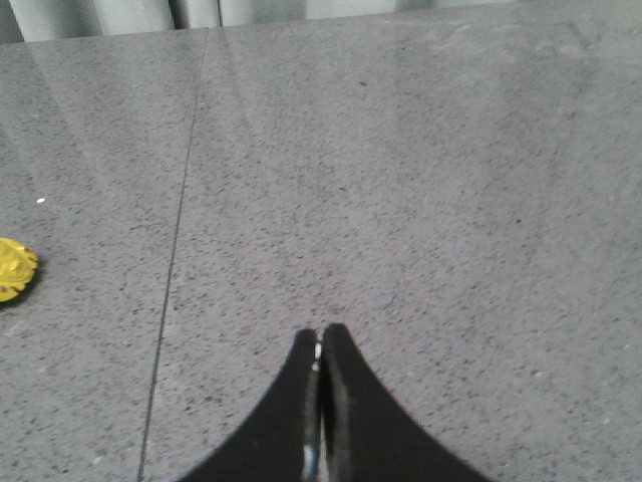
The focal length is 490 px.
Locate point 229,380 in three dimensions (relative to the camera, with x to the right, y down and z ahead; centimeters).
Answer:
(-5.0, 7.9, 26.0)

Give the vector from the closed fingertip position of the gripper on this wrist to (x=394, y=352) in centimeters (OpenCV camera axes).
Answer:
(3.7, 3.4, 14.8)

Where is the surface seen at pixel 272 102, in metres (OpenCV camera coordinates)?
(-0.051, -0.123, 0.476)

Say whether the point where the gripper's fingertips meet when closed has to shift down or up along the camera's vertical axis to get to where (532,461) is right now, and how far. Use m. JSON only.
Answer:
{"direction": "down", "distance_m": 0.071}

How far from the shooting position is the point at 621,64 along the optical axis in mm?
487

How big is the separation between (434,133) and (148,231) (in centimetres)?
24.4

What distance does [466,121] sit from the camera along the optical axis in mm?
430

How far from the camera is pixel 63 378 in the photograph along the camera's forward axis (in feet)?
0.879

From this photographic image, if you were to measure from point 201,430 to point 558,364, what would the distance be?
0.183 metres

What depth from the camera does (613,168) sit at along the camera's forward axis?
1.212 ft

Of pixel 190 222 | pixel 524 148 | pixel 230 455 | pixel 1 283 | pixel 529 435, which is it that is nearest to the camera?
pixel 230 455

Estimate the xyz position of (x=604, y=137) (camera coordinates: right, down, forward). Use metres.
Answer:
(0.225, -0.075, 0.400)

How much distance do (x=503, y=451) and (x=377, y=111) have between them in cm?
30.9

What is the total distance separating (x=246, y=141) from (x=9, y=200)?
19.1 cm

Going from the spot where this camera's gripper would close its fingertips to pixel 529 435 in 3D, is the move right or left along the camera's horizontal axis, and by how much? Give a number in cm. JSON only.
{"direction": "right", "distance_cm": 9.4}

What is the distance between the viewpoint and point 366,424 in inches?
2.92

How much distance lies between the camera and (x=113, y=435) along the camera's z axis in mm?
243

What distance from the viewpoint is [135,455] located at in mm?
235

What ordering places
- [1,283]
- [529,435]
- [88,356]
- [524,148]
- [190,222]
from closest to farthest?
[529,435] < [88,356] < [1,283] < [190,222] < [524,148]

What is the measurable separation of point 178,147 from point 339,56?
21.8 centimetres

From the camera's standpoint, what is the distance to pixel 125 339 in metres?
0.284

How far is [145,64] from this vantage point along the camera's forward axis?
0.556 m

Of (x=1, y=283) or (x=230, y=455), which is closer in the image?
(x=230, y=455)

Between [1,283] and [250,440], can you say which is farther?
[1,283]

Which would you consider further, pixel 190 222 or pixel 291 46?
pixel 291 46

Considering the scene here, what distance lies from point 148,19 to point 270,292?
471 millimetres

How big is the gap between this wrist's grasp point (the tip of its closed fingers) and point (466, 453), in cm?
14.4
